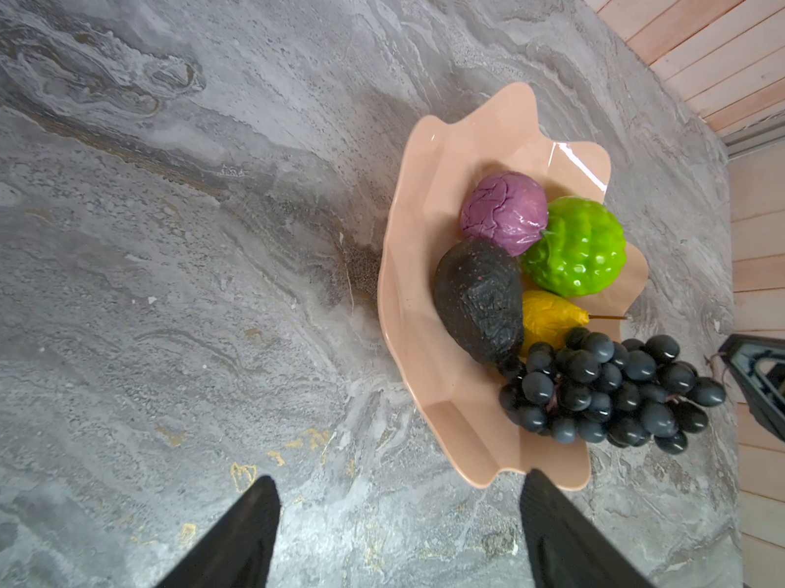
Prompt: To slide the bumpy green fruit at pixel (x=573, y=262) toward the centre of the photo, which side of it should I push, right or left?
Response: right

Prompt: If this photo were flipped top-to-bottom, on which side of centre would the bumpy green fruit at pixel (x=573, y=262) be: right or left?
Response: right

